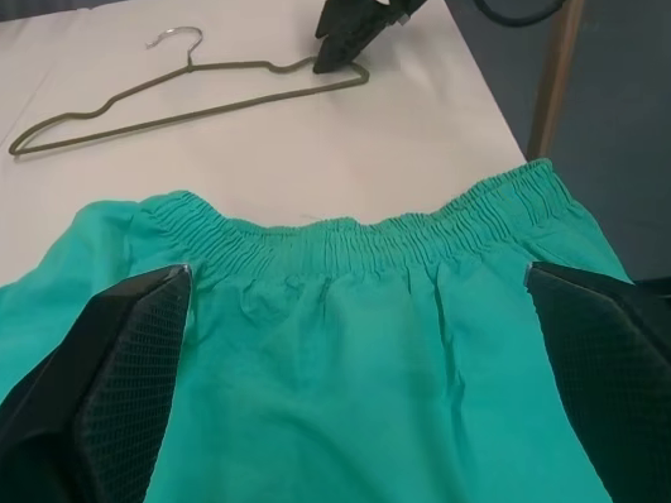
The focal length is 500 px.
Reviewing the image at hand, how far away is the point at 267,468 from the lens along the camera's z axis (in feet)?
0.589

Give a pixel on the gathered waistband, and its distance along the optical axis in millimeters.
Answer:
(345, 242), 247 millimeters

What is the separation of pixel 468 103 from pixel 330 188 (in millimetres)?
122

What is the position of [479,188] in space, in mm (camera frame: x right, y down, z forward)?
(73, -32, 256)

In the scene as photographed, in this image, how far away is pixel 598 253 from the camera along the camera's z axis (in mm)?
227

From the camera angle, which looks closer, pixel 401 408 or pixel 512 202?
pixel 401 408

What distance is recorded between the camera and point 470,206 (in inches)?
9.76

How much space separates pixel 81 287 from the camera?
223 mm

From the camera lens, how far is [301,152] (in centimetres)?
32.6

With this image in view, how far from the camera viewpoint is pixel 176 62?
0.424 meters

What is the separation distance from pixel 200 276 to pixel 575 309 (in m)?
0.180

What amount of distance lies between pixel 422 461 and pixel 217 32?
0.416 m

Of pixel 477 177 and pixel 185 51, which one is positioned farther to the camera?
pixel 185 51

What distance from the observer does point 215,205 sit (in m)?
0.300

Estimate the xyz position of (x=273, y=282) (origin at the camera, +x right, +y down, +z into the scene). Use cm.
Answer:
(-2.9, 1.4, 23.1)

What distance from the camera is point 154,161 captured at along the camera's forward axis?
33.5 cm

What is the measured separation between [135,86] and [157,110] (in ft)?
0.164

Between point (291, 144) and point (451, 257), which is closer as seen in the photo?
point (451, 257)
